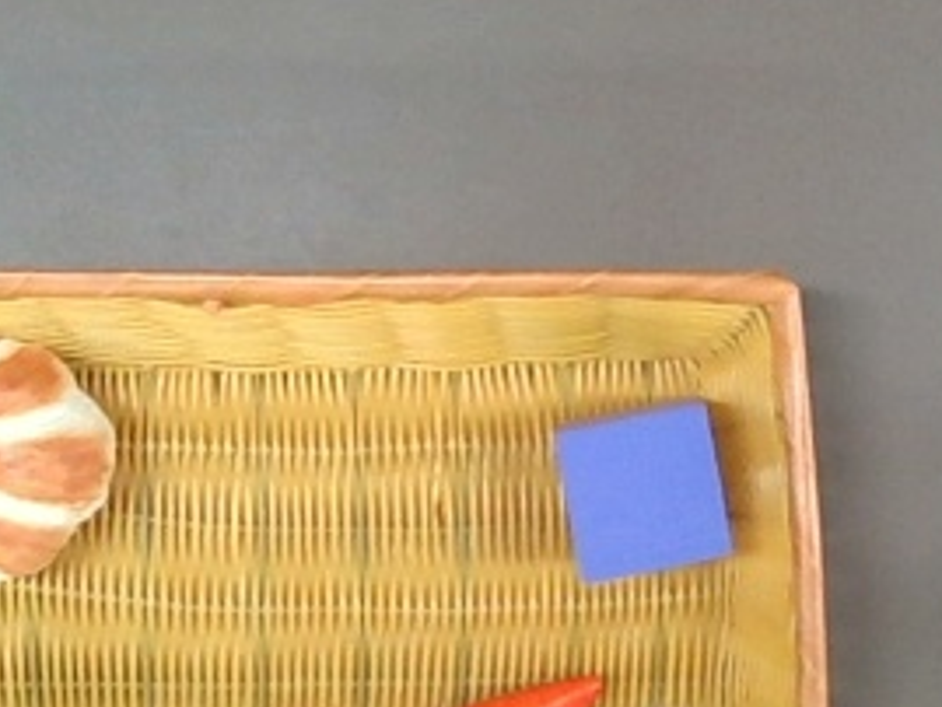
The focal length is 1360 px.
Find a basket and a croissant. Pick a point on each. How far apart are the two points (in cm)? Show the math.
Basket: at (327, 561), depth ≈ 58.5 cm
Croissant: at (33, 432), depth ≈ 53.2 cm
Difference across the image ≈ 11.9 cm
Depth difference = 58.5 - 53.2 = 5.3 cm
Straight-line distance = √(difference across the image² + depth difference²) = √(11.9² + 5.3²) = 13.0 cm
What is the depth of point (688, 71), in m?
0.597
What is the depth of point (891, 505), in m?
0.599
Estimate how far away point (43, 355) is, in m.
0.551
